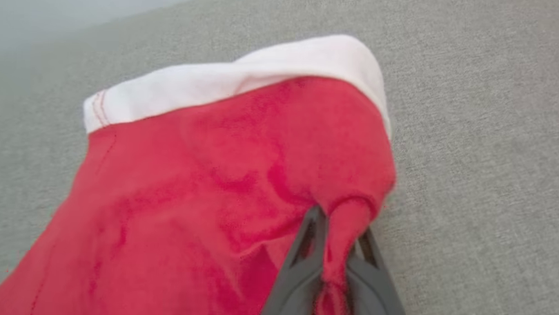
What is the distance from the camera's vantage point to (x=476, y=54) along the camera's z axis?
8.87 inches

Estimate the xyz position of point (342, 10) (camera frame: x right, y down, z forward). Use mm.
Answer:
(55, -125, 297)

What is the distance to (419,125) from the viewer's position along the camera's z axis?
0.202m

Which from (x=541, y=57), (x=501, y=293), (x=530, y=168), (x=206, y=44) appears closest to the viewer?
(x=501, y=293)

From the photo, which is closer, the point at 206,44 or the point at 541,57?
the point at 541,57

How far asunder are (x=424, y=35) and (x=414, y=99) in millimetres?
68

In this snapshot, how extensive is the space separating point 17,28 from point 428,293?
624 mm

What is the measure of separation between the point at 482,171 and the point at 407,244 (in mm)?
63

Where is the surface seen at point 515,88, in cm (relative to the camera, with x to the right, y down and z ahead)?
(15.1, -4.6, 20.0)

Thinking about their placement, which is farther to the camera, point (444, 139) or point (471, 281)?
point (444, 139)

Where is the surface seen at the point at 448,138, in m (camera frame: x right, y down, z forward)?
(0.101, -0.012, 0.191)

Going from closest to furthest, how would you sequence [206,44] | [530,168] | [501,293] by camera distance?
[501,293] < [530,168] < [206,44]

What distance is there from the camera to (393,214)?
6.77 inches

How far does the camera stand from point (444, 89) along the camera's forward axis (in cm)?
21.4

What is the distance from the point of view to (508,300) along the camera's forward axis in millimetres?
129

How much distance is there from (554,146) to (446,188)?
69 mm

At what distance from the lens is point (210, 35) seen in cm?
32.5

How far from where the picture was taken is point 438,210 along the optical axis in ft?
0.546

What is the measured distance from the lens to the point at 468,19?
0.250 metres

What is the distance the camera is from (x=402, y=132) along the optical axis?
0.662ft

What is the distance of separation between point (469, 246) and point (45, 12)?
0.594 m

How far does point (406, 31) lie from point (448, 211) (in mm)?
157
